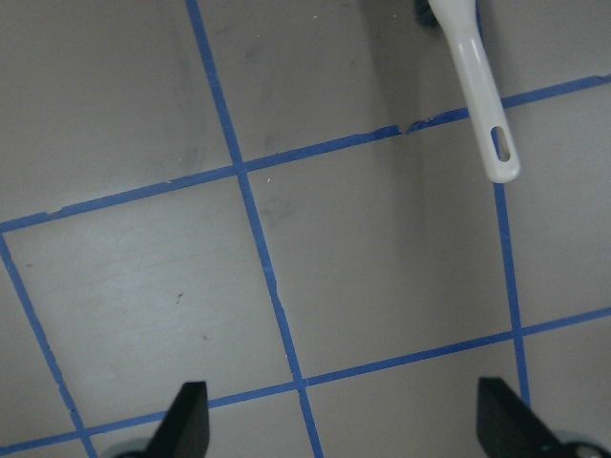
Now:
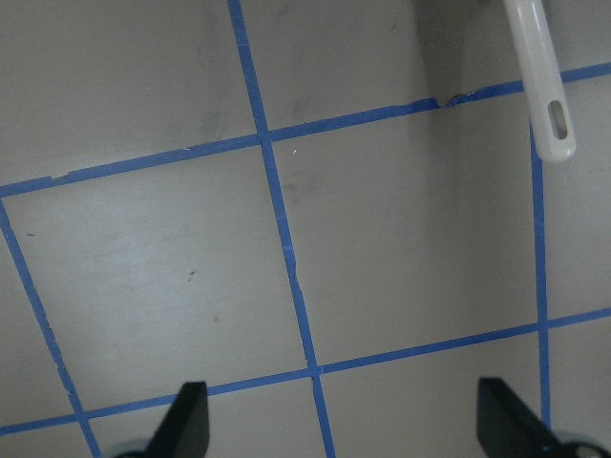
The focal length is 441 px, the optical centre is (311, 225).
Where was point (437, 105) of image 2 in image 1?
[398, 131]
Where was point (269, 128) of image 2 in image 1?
[244, 160]
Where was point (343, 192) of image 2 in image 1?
[316, 215]
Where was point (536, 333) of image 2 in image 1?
[511, 341]
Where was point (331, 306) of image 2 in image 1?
[312, 322]
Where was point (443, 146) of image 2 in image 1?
[407, 168]
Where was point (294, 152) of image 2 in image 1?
[268, 180]
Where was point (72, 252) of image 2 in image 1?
[68, 280]
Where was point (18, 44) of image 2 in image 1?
[13, 94]
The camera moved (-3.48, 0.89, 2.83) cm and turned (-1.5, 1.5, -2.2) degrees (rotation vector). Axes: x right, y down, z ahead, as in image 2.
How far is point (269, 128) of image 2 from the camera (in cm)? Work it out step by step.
Match in image 1: (244, 160)
Lens distortion: small
Without the rotation = (244, 160) rotated by (1.5, -1.5, 2.2) degrees = (235, 145)
Parallax in x = 235 - 269 = -34 px
Pixels from centre = 235 - 311 = -76 px
Depth = (focal length * move right - pixels from centre * move ahead) / parallax = (441 * (-3.48) - (-76) * 2.83) / (-34) = (-1534.68 - (-215.08)) / (-34) = -1319.6 / (-34) = 38.8 cm
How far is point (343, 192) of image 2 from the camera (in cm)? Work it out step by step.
Match in image 1: (316, 215)
Lens distortion: small
Without the rotation = (316, 215) rotated by (1.5, -1.5, 2.2) degrees = (305, 203)
Parallax in x = 305 - 343 = -38 px
Pixels from centre = 305 - 311 = -6 px
Depth = (focal length * move right - pixels from centre * move ahead) / parallax = (441 * (-3.48) - (-6) * 2.83) / (-38) = (-1534.68 - (-16.98)) / (-38) = -1517.7 / (-38) = 39.9 cm
